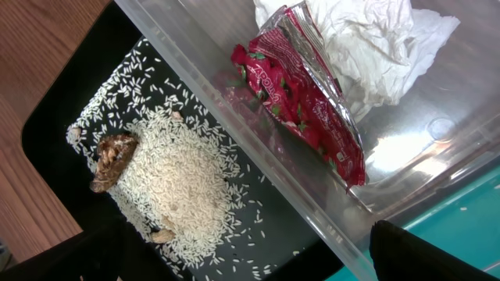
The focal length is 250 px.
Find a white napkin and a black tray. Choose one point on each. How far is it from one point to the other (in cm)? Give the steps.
White napkin: pixel (384, 36), depth ~ 15.9 cm
Black tray: pixel (113, 35), depth ~ 22.3 cm
Difference in the image plane ~ 20.8 cm
Depth difference = 22.3 - 15.9 = 6.4 cm
Straight-line distance = sqrt(difference in the image plane**2 + depth difference**2) = sqrt(20.8**2 + 6.4**2) = 21.8 cm
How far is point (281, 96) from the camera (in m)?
0.180
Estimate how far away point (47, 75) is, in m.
0.279
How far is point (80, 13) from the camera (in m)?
0.259
